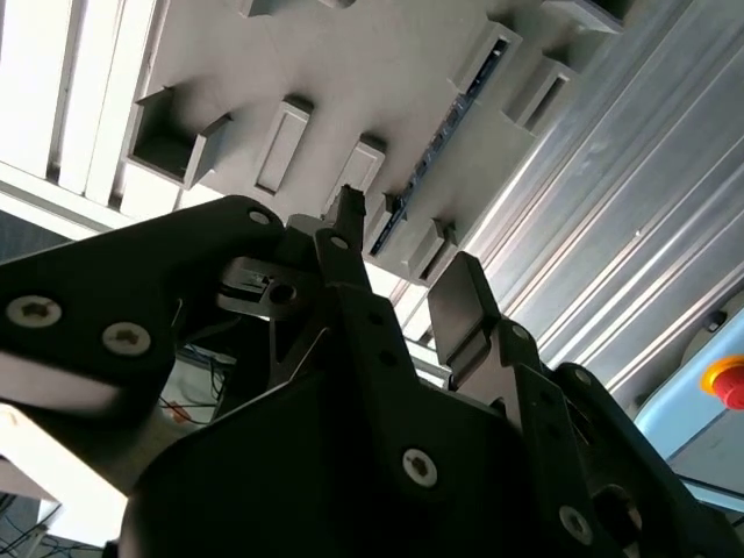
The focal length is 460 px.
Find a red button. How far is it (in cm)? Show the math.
Position in the image: (729, 383)
Opposite edges: (728, 370), (728, 407)
Size in the image = 407 - 370 = 37 px
True size: about 2.5 cm
Depth = focal length * true size / size in the image = 460 * 2.5 / 37 = 31.1 cm
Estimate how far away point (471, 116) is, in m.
0.261
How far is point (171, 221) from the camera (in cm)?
9.5
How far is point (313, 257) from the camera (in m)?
0.114
